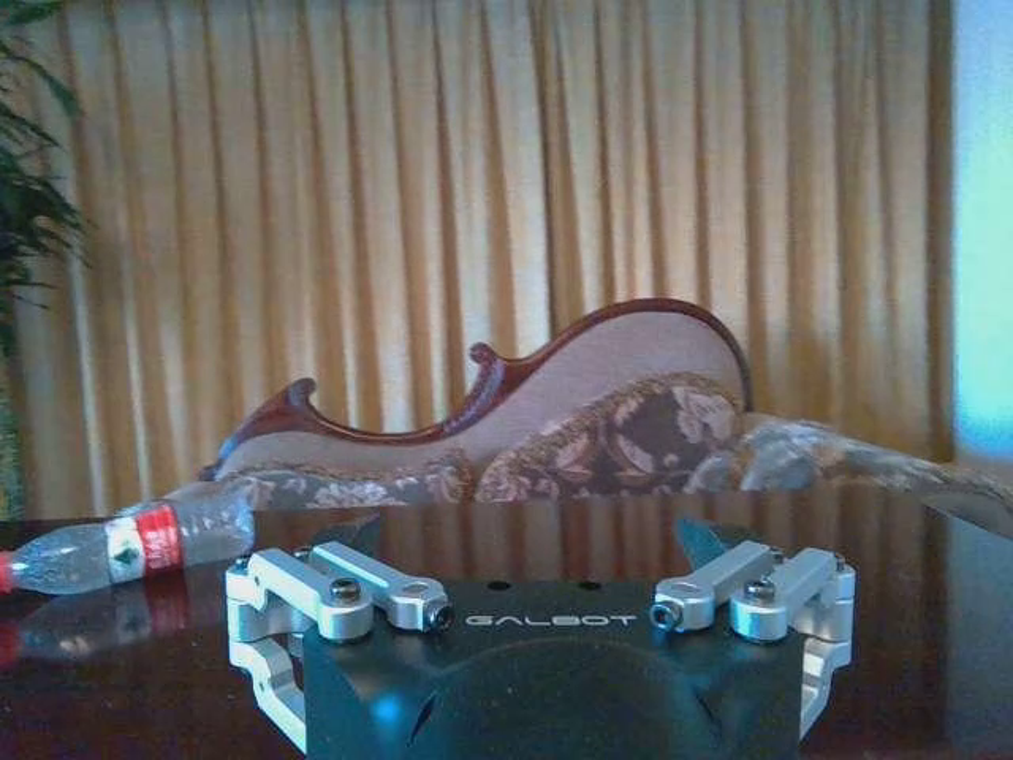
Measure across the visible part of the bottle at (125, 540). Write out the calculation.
Real span ≈ 5.4 cm
Opposite edges: (120, 516), (134, 578)
Span in pixels = √((134 - 120)² + (578 - 516)²) = 64 px
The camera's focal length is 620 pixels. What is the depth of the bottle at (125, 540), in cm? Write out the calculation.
Distance = focal length · real span / span in pixels = 620 · 5.4 / 64 = 52.3 cm
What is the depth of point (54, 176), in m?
2.39
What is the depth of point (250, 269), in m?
2.42
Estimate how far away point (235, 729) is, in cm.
33.0
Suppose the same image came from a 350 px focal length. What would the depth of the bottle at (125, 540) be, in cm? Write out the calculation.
Distance = focal length · real span / span in pixels = 350 · 5.4 / 64 = 29.5 cm
